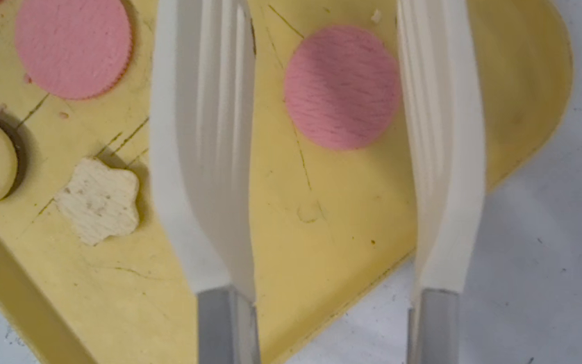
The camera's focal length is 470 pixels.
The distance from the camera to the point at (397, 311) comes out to 17.9 cm.
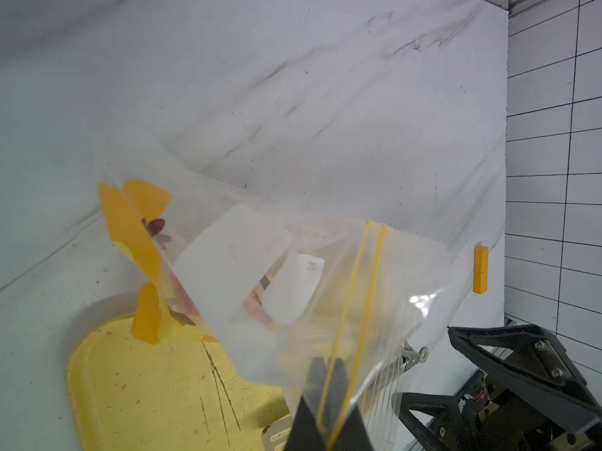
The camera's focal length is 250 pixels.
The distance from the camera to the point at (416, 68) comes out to 35.6 cm.
